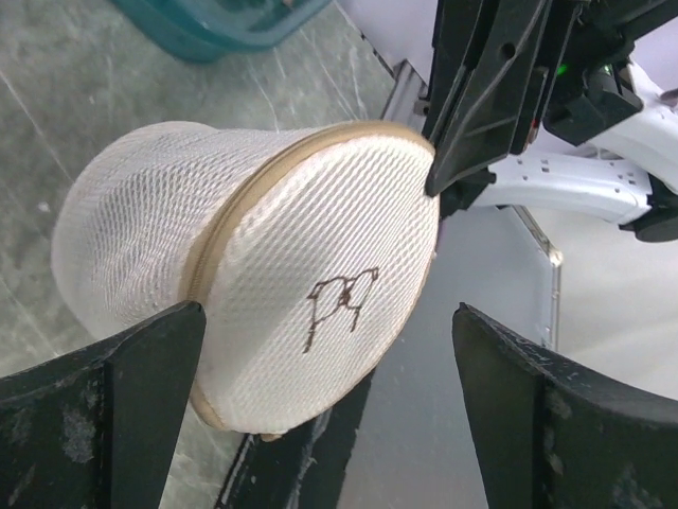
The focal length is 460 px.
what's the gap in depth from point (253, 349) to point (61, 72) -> 0.157 metres
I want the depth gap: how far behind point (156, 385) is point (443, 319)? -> 0.510 metres
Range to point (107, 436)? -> 0.091 metres
